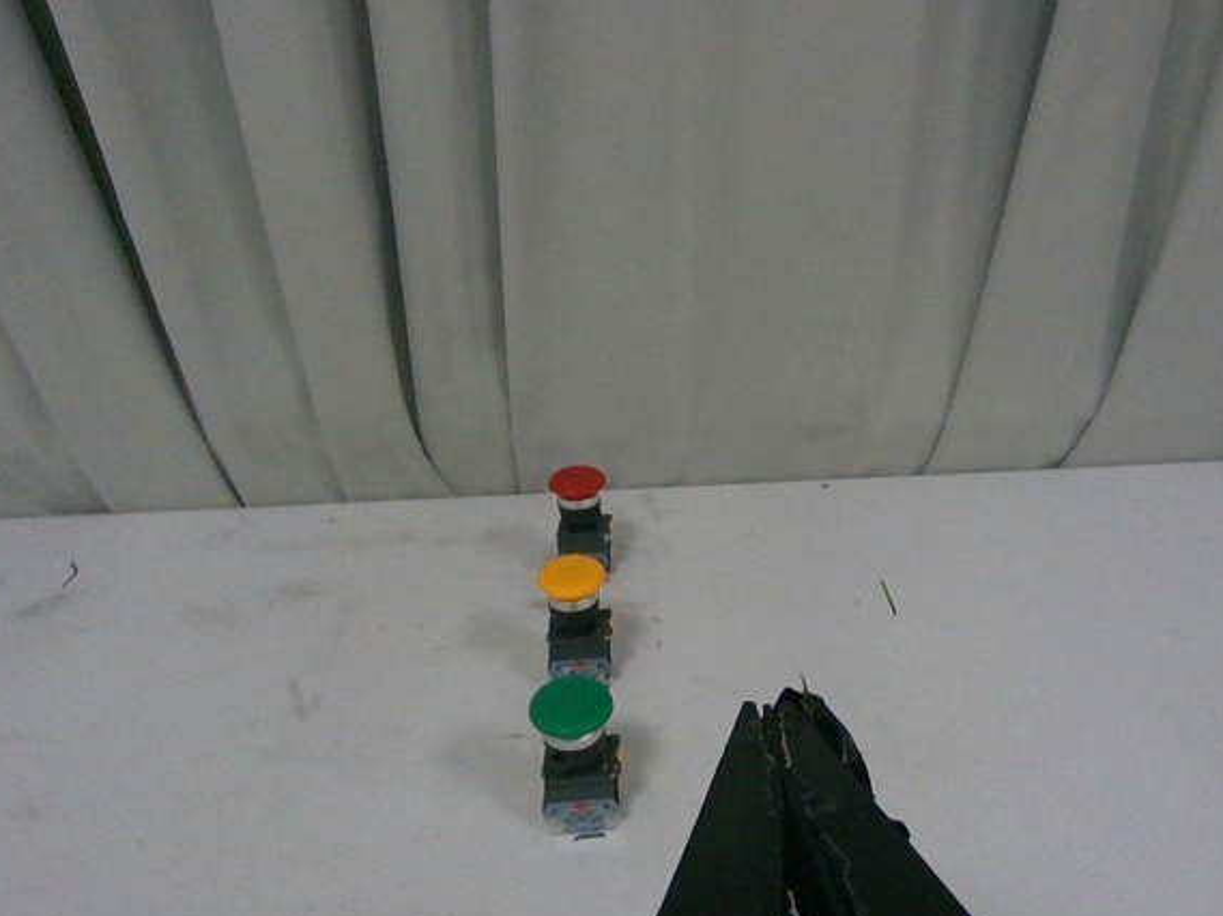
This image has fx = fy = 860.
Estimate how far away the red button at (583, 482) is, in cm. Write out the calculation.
True size ≈ 3.8 cm
Endpoints: (549, 482), (605, 482)
Apparent size = 605 - 549 = 56 px
Depth = focal length × true size / apparent size = 860 × 3.8 / 56 = 58.4 cm
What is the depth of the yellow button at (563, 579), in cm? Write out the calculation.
True size ≈ 3.6 cm
Endpoints: (540, 579), (605, 579)
Apparent size = 605 - 540 = 65 px
Depth = focal length × true size / apparent size = 860 × 3.6 / 65 = 47.6 cm
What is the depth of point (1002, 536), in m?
0.633
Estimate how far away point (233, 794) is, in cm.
45.1
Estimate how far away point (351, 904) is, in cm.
39.3
